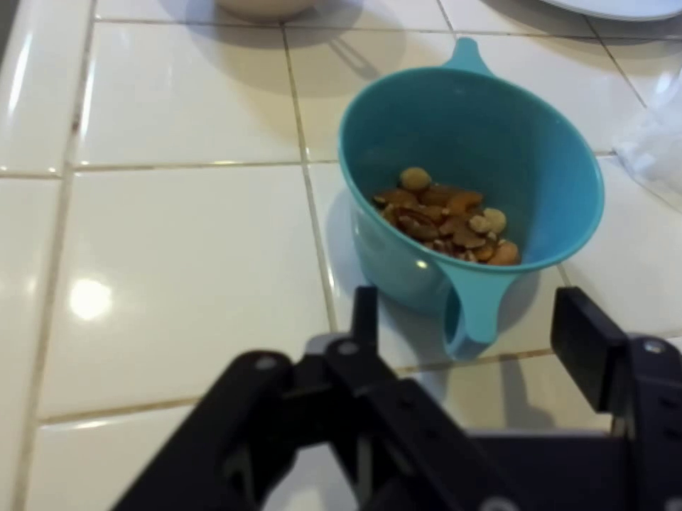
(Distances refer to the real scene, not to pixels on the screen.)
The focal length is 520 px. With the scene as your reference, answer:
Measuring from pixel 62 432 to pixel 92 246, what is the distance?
7.3cm

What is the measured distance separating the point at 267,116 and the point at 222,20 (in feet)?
0.273

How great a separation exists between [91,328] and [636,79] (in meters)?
0.350

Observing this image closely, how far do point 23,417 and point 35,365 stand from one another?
18 mm

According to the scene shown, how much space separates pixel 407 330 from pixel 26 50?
23.5 cm

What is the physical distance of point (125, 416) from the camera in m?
0.179

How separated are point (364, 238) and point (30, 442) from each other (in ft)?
0.418

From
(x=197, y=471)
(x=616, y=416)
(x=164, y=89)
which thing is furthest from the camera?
(x=164, y=89)

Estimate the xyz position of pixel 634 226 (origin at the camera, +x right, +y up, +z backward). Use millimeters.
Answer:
(150, 15, -257)

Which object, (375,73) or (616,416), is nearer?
(616,416)

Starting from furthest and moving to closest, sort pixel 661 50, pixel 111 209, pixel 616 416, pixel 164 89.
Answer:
pixel 661 50 → pixel 164 89 → pixel 111 209 → pixel 616 416

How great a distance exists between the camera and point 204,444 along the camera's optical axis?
93mm

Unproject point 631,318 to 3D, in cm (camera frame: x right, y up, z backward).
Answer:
(13.0, -2.8, -22.5)

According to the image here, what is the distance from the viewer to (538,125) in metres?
0.204

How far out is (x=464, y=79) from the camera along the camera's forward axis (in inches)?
8.14

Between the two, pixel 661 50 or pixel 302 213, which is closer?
pixel 302 213

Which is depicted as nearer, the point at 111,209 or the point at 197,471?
the point at 197,471

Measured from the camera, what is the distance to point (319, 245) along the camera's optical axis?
0.749 feet

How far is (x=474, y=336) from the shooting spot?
5.70 inches

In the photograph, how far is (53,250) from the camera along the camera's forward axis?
0.211 meters

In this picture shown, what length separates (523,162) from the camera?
0.214 meters

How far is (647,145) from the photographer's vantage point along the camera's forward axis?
27.7 cm

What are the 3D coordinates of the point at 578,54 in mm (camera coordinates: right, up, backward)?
(161, 136, -342)
